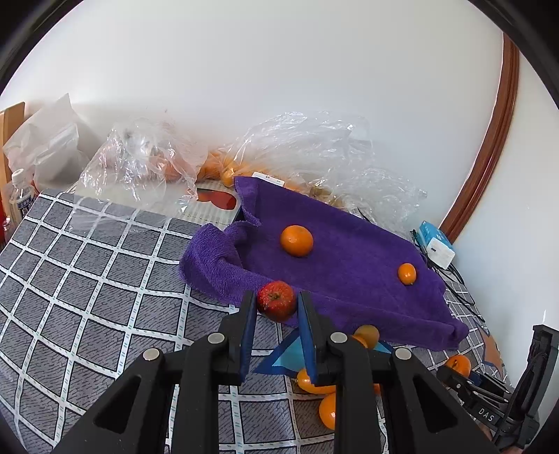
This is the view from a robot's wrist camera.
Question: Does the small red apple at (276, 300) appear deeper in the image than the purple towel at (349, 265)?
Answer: No.

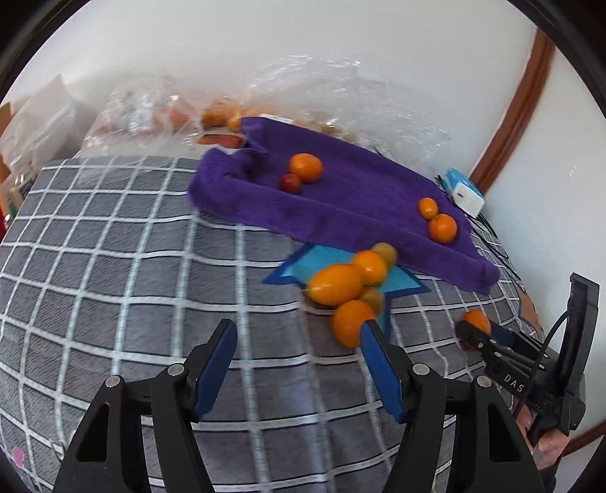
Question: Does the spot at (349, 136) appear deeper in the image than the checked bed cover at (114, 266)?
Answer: Yes.

